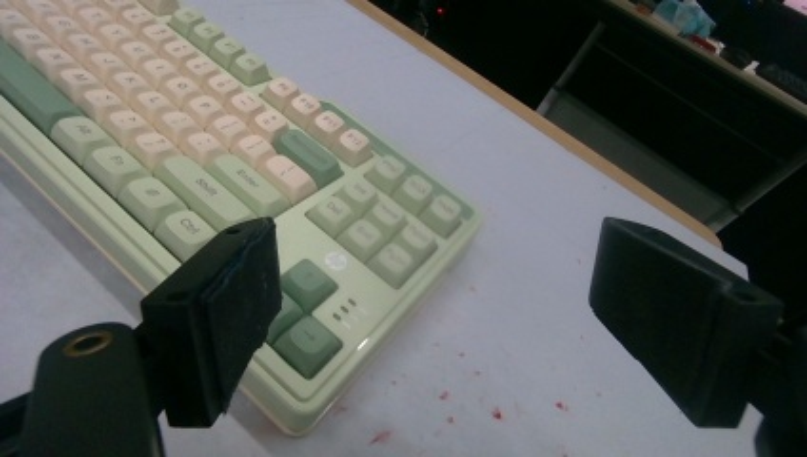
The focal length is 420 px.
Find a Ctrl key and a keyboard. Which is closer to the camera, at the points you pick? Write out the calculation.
Ctrl key: pixel (183, 233), depth ≈ 16.4 cm
Keyboard: pixel (176, 141), depth ≈ 20.0 cm
Depths: 16.4 < 20.0
Closer: Ctrl key
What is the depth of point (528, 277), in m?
0.272
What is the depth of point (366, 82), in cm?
37.3
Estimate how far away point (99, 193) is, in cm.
17.1
